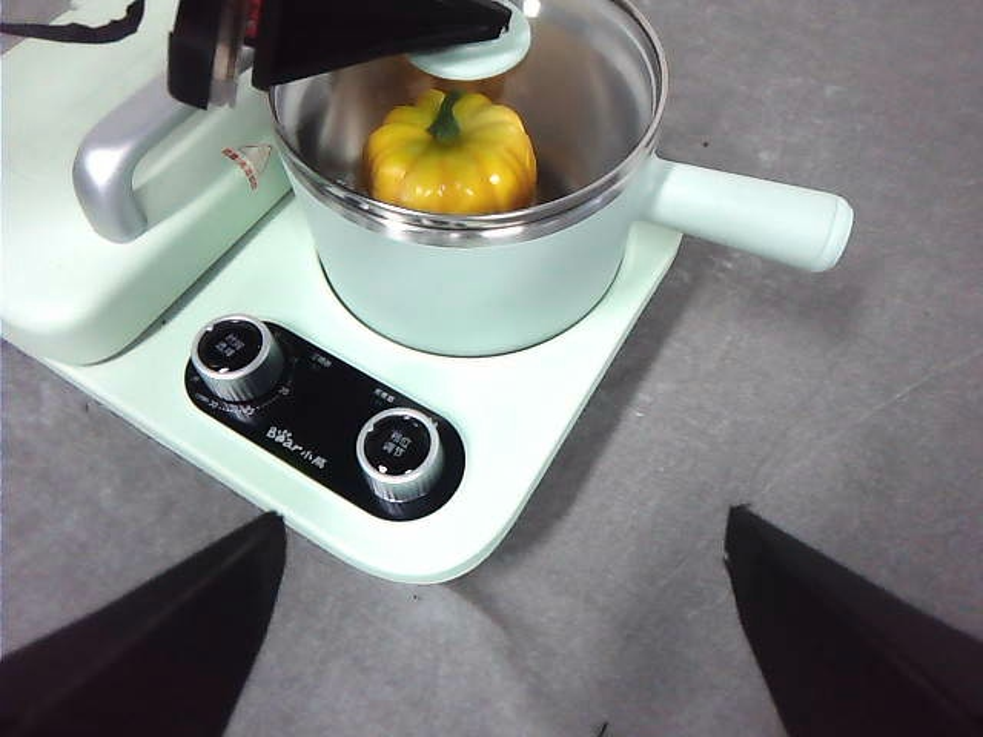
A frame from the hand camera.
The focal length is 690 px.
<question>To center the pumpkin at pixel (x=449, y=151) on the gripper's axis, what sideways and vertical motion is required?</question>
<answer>left 1.0 inches and up 2.0 inches</answer>
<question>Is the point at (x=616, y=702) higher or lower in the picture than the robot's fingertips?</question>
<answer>lower</answer>
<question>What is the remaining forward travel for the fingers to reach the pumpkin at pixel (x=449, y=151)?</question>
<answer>8.6 inches</answer>
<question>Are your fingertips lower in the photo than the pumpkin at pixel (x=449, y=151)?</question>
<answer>yes</answer>
